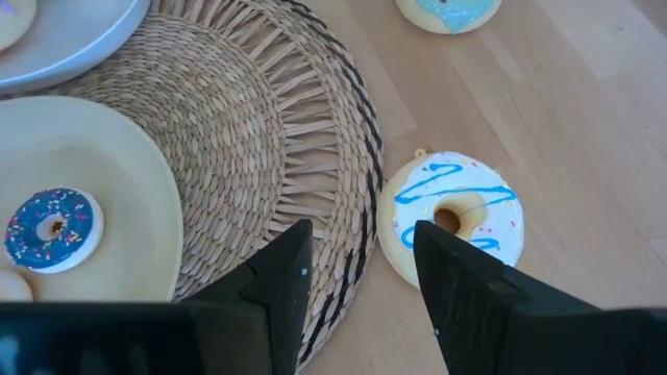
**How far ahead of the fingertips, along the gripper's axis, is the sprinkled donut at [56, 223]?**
That'd be 7.4 cm.

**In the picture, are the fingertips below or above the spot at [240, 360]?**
The fingertips appear above the spot at [240, 360] in the picture.

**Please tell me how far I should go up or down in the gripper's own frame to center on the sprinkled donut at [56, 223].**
You'd move 3.0 cm down.

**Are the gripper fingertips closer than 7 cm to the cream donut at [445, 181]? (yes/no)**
no

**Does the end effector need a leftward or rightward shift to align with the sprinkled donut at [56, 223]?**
left

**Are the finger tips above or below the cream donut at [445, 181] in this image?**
In the image, the finger tips are below the cream donut at [445, 181].

